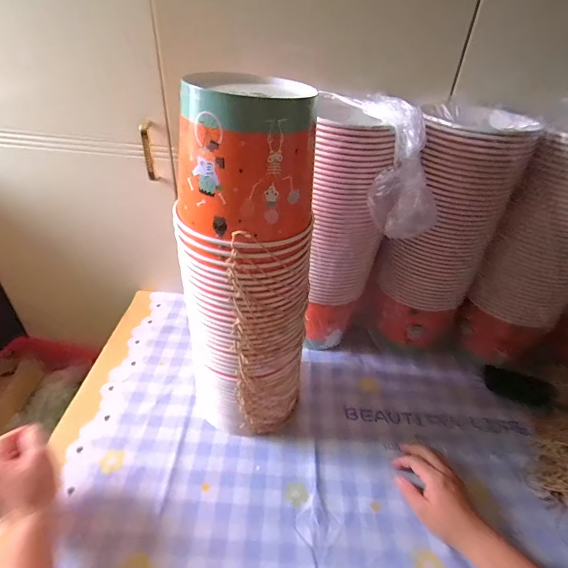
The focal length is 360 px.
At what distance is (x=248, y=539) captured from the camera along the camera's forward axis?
45.4 cm

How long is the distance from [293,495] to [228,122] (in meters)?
0.480

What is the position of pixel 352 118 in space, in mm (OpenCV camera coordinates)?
(98, -236, 512)

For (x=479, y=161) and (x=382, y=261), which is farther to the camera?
(x=382, y=261)

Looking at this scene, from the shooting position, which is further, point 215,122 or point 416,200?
point 416,200

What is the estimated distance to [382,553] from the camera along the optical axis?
45.2cm

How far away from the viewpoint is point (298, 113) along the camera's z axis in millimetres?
335

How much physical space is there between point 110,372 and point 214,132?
519mm

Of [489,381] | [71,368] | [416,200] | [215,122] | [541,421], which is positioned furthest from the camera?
[71,368]

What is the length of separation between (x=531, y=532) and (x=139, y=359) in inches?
26.76

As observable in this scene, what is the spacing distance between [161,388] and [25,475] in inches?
9.62

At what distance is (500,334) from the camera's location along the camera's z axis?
2.365ft

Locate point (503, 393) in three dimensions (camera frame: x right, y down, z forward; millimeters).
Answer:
(432, 215, 706)

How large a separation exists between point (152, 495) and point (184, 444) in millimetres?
79

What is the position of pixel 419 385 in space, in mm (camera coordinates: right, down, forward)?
(266, 200, 708)

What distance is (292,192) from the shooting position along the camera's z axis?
1.178 ft

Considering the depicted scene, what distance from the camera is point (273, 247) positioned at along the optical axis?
376 millimetres

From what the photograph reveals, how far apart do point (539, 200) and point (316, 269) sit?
368 mm

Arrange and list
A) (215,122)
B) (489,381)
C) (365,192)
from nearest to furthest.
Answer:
(215,122) → (365,192) → (489,381)

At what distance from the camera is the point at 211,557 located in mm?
437

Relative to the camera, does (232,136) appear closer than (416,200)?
Yes

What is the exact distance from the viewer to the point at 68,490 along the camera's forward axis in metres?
0.490

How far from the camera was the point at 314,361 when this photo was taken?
693mm
